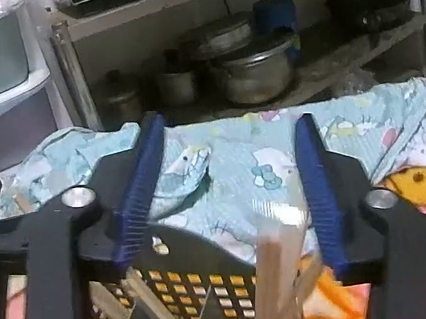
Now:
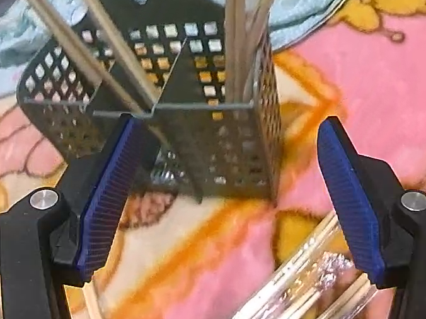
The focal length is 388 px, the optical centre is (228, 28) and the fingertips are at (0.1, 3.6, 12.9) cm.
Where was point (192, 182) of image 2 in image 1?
out of view
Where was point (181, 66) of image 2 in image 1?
[208, 315]
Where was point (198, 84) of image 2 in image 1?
out of view
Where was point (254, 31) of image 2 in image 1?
[287, 312]
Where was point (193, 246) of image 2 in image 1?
out of view
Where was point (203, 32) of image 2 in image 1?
[229, 282]
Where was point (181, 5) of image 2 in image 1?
[205, 259]
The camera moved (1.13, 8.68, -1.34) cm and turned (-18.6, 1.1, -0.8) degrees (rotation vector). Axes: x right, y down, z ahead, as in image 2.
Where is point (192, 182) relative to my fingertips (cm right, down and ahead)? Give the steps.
In image 1: out of view, so can't triangulate
Depth by eye: about 26.1 cm
Right of the camera: about -2.6 cm
Down from the camera: about 11.0 cm
Offset = (right, down, depth) - fingertips = (-2.6, 11.0, 26.1) - (0.1, 3.6, 12.9) = (-2.7, 7.4, 13.2) cm
Would closing now pinch that exact spot? no
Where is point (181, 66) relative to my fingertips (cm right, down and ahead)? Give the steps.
In image 1: (208, 315)
Lens distortion: too large to triangulate
Depth by eye: about 26.2 cm
Right of the camera = (x - centre x) * depth / focal length = (181 - 228) * 26.2 / 388 = -3.2 cm
Down from the camera = (y - centre y) * depth / focal length = (66 - 28) * 26.2 / 388 = 2.6 cm
Offset = (right, down, depth) - fingertips = (-3.2, 2.6, 26.2) - (0.1, 3.6, 12.9) = (-3.3, -1.0, 13.3) cm
Would closing now pinch that exact spot? no
